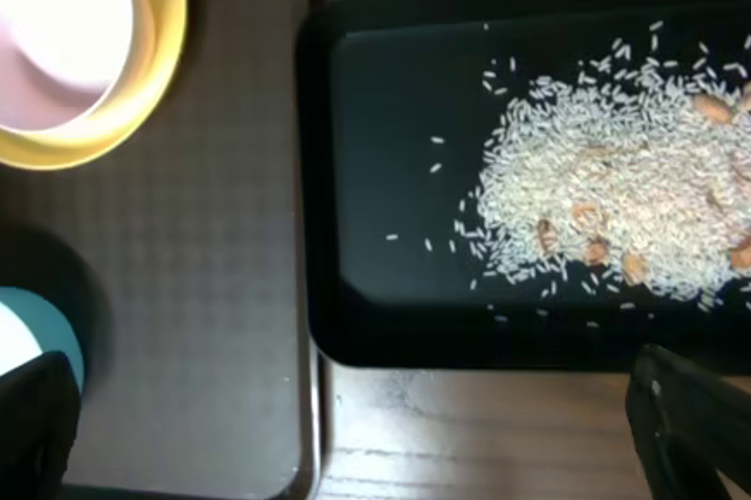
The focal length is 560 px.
To line the gripper up with the black tray at [393, 50], it should move 27 millimeters to the right and 15 millimeters up.
The forward distance from the fingertips along the approach axis to the black tray at [393, 50] is 241 millimeters.
